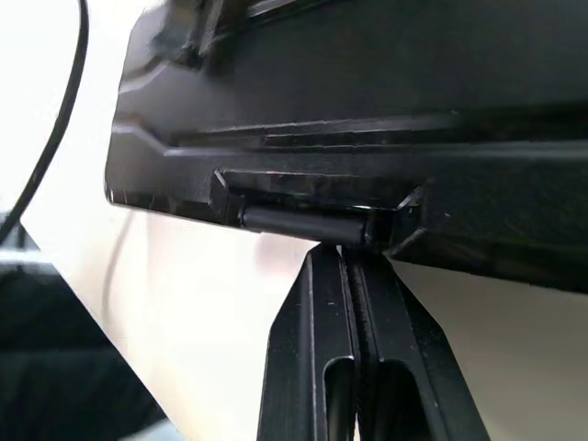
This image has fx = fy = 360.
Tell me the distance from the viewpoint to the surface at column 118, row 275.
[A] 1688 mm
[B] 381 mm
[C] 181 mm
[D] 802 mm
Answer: [C]
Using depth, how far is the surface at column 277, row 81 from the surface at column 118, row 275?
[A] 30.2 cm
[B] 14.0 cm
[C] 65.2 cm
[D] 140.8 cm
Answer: [B]
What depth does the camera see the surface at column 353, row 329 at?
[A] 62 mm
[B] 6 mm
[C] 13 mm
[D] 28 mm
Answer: [A]
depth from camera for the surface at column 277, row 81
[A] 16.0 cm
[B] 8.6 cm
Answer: [B]
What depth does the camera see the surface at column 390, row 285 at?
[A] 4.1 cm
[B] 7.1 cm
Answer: [B]
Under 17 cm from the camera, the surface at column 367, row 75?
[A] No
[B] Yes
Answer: [B]
